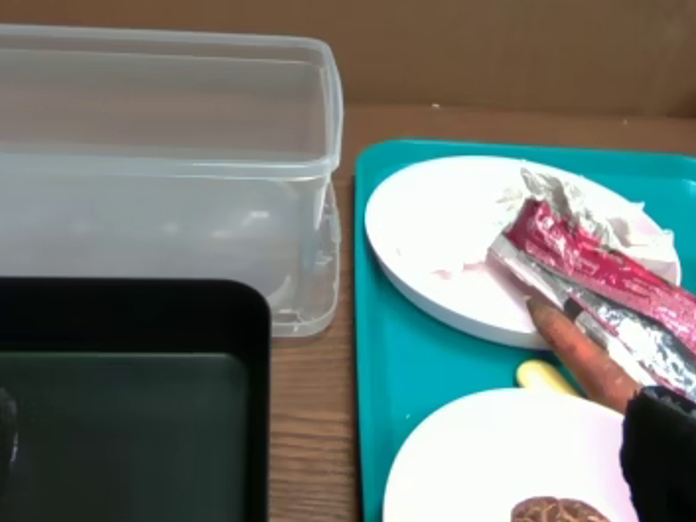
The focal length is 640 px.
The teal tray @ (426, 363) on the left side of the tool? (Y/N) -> N
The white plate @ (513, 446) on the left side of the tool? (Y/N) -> N
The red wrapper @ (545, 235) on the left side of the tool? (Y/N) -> N
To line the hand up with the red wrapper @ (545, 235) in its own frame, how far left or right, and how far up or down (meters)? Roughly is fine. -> Aligning the claw with the red wrapper @ (545, 235) in the gripper's frame takes 0.12 m to the right and 0.11 m down.
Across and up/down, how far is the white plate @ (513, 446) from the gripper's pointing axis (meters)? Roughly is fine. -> Move 0.07 m to the right and 0.12 m down.
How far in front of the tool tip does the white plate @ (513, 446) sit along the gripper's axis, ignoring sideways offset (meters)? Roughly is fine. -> About 0.10 m along the axis.
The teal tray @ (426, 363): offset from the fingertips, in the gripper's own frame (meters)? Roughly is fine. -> Using the gripper's own axes, the move from the fingertips to the teal tray @ (426, 363) is 0.05 m to the right, 0.15 m down and 0.18 m forward.
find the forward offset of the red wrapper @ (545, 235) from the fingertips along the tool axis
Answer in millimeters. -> Approx. 230 mm.
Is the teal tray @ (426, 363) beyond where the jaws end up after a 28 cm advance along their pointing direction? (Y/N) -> N
